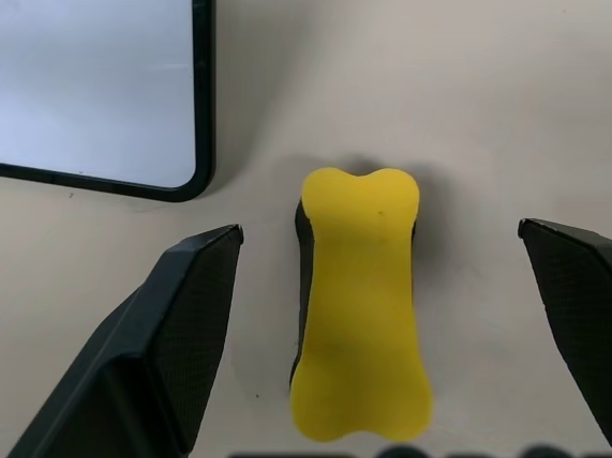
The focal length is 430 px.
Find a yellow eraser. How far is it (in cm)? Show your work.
Location: (360, 296)
Edges: (361, 176), (361, 431)
Apparent size = 431 - 176 = 255 px
Physical size ≈ 6.6 cm
Distance = focal length * physical size / apparent size = 430 * 6.6 / 255 = 11.1 cm
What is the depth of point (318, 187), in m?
0.12
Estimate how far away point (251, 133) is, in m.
0.13
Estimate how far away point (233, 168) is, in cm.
13.3
